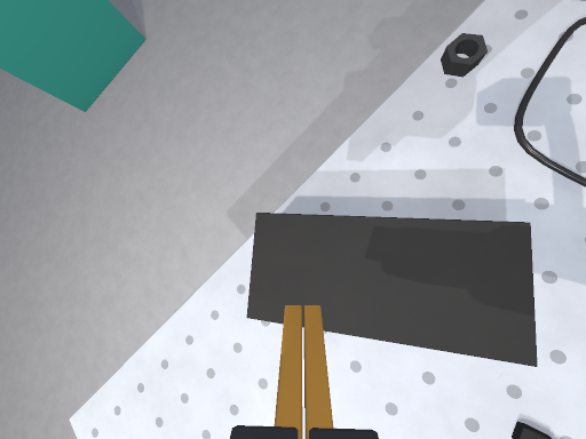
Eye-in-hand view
Is the nut at x=465, y=48 nearer the camera than the box at x=402, y=280, or is it the reverse?
Options: the box | the nut

the box

Tell me if the spot at pixel x=245, y=151 is farther away than the spot at pixel x=240, y=344.
Options: Yes | No

Yes

the depth at the spot at pixel x=432, y=278?
Options: 16.8 centimeters | 9.4 centimeters

16.8 centimeters

Tell me how far into the scene the spot at pixel x=405, y=301 sits, measured from the camera.
Options: 36.2 centimeters | 17.0 centimeters | 76.8 centimeters

17.0 centimeters

depth from camera for the spot at pixel x=5, y=276
Options: 21.4 centimeters | 70.8 centimeters | 38.9 centimeters | 128.7 centimeters

128.7 centimeters

how far away is the box at x=402, y=280 from the spot at pixel x=351, y=90
Options: 410.6 centimeters | 251.5 centimeters | 154.1 centimeters | 94.4 centimeters

94.4 centimeters

Estimate how far from the lens the spot at pixel x=351, y=90 is.
Options: 90.6 centimeters | 46.8 centimeters | 24.2 centimeters

90.6 centimeters

